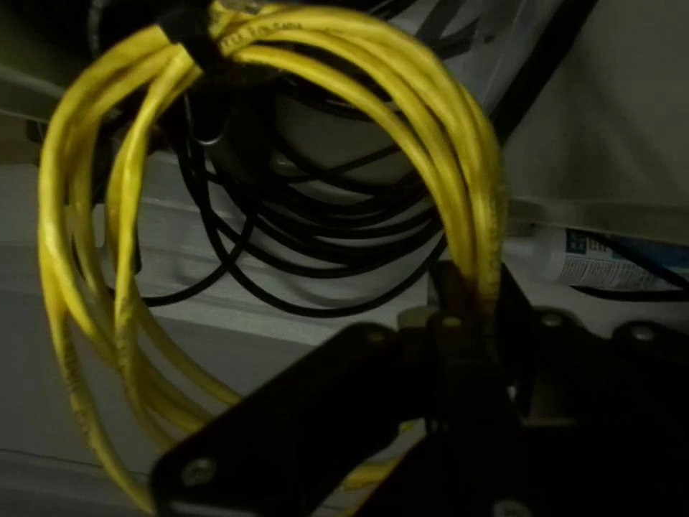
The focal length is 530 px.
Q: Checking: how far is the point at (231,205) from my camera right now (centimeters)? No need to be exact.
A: 33 centimeters.
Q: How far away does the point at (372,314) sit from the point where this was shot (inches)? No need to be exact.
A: The depth is 13 inches.
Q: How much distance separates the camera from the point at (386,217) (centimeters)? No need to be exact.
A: I'd estimate 31 centimeters.
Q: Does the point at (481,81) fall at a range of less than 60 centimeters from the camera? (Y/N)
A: Y
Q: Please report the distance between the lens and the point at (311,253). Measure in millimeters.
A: Its depth is about 326 millimeters.
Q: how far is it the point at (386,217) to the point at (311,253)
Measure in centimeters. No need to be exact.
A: That's roughly 5 centimeters.
